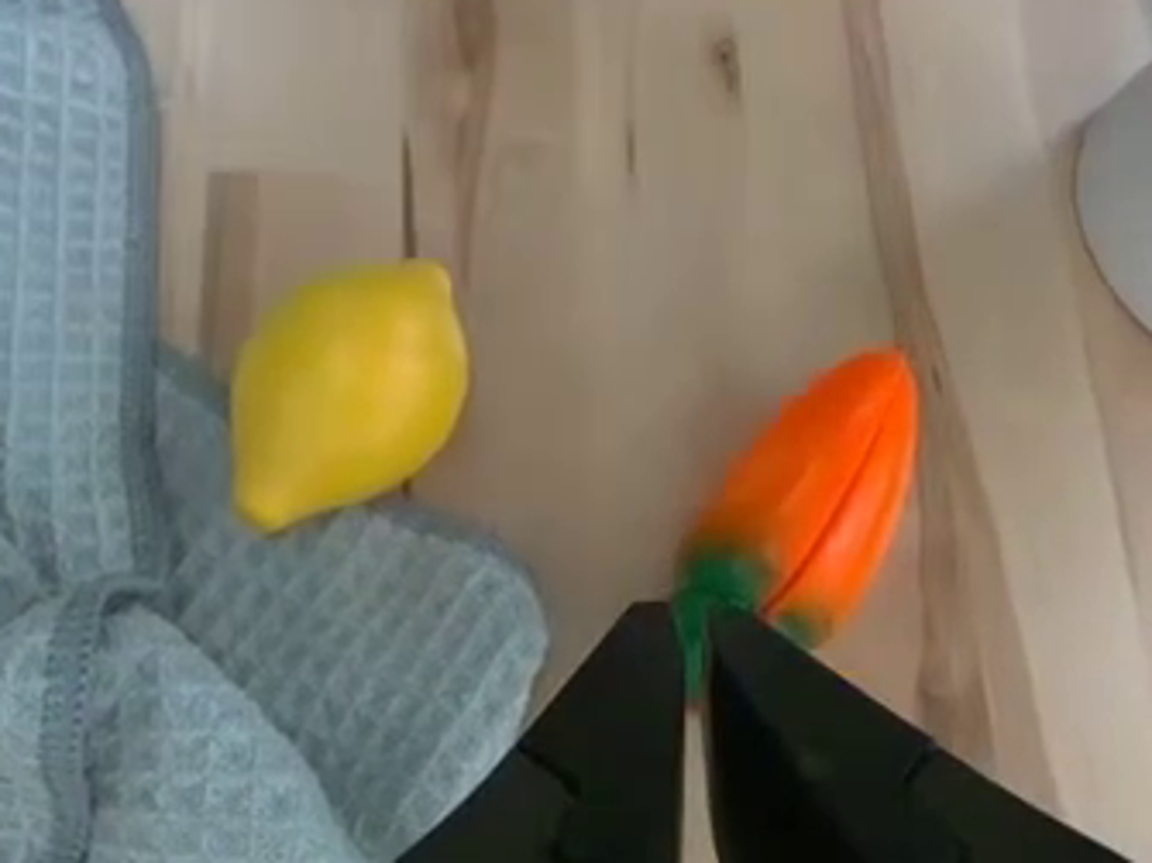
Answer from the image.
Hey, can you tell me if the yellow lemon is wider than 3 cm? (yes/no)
Yes.
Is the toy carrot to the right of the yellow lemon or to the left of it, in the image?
right
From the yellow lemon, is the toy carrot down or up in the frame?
down
